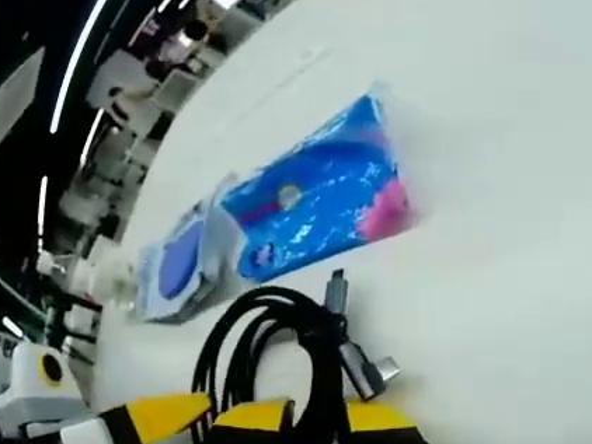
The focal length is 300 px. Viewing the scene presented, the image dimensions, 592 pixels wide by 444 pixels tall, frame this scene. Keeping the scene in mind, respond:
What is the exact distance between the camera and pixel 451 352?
0.093 metres

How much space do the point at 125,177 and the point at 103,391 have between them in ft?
14.956

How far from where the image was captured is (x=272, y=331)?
0.533 feet

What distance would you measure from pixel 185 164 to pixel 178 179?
0.032 meters

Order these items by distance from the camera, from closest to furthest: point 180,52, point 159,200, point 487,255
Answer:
point 487,255 < point 159,200 < point 180,52

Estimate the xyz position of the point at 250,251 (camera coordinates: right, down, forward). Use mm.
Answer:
(-32, 20, 205)

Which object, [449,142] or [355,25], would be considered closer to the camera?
[449,142]

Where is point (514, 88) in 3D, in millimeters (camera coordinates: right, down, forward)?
(117, -78, 119)

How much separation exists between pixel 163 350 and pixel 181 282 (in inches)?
3.21

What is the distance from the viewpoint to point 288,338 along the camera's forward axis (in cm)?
15.5

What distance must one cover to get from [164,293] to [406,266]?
253 millimetres

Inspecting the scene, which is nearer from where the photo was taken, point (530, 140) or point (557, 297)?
point (557, 297)

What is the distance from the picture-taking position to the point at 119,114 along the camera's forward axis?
107.74 inches

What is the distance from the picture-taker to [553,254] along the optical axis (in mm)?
80

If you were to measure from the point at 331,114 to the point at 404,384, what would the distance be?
20.2 cm

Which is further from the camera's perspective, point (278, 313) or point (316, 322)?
point (278, 313)

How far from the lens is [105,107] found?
3712mm

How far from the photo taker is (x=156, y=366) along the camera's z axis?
0.267 meters

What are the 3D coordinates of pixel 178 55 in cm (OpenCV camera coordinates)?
(-140.3, -204.3, 297.2)

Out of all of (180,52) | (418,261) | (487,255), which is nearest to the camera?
(487,255)

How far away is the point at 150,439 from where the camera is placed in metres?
0.112

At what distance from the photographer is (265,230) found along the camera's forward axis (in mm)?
204

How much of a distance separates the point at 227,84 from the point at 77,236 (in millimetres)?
4903
